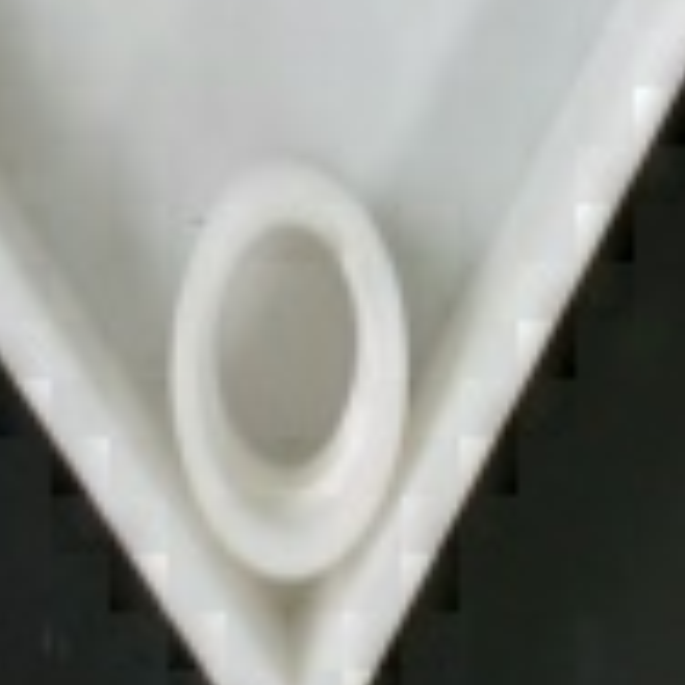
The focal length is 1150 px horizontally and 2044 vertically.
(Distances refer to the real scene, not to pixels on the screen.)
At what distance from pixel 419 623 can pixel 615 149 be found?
2.31 inches

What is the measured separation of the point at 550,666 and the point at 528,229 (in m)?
0.047

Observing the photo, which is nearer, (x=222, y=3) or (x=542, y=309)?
(x=542, y=309)

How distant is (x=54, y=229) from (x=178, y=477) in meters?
0.031

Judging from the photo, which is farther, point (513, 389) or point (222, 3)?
point (222, 3)

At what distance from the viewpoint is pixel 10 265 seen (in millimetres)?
154

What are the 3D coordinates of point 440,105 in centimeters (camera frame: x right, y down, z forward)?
(1.6, -2.2, 18.5)

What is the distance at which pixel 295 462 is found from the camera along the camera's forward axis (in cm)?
18.4

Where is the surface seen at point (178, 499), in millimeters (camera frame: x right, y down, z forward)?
(-23, 12, 162)

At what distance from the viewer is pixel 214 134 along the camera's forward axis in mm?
182

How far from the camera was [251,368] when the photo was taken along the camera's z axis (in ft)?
0.600

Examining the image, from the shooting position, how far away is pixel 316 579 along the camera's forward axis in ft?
0.548

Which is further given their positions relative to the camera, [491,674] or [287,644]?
[491,674]

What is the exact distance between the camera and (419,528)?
0.159 m

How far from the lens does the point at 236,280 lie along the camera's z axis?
0.181 metres

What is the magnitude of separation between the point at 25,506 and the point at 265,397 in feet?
0.126

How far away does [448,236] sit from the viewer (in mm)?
187

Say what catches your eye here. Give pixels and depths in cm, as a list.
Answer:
- corner socket [295,368]: 18.4 cm
